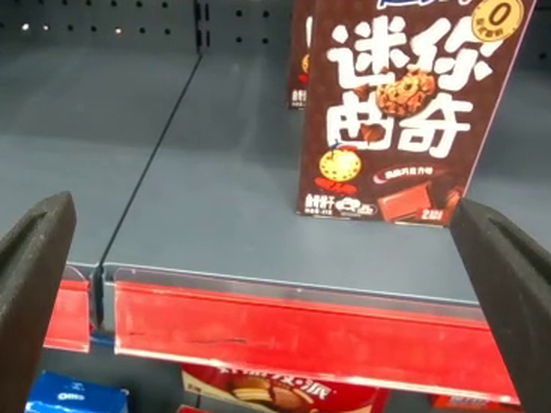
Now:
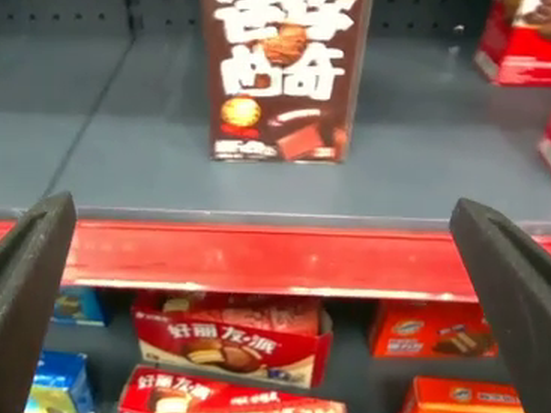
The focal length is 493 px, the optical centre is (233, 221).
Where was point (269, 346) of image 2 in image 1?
[323, 391]
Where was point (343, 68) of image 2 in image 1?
[469, 123]
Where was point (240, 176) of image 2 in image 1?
[330, 236]
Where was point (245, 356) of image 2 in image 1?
[296, 399]
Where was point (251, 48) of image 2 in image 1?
[363, 96]
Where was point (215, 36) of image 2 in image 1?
[324, 79]
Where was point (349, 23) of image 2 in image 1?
[486, 72]
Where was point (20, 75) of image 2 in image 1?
[79, 96]
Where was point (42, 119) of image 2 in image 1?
[104, 150]
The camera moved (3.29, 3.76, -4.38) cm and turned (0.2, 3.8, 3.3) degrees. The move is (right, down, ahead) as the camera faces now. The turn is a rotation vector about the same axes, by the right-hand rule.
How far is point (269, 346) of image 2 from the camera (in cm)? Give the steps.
Same point in image 1: (323, 391)
Lens distortion: small
Without the rotation = (323, 391) rotated by (-0.2, -3.8, -3.3) degrees = (299, 387)
Parallax in y = 387 - 346 = 41 px
Pixels from centre = 387 - 221 = 166 px
Depth = (focal length * move down - pixels from centre * move ahead) / parallax = (493 * 3.76 - 166 * (-4.38)) / 41 = (1853.68 - (-727.08)) / 41 = 2580.76 / 41 = 62.9 cm
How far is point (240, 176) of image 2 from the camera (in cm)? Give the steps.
Same point in image 1: (330, 236)
Lens distortion: small
Without the rotation = (330, 236) rotated by (-0.2, -3.8, -3.3) degrees = (297, 233)
Parallax in x = 297 - 240 = 57 px
Pixels from centre = 297 - 233 = 64 px
Depth = (focal length * move right - pixels from centre * move ahead) / parallax = (493 * 3.29 - 64 * (-4.38)) / 57 = (1621.97 - (-280.32)) / 57 = 1902.29 / 57 = 33.4 cm
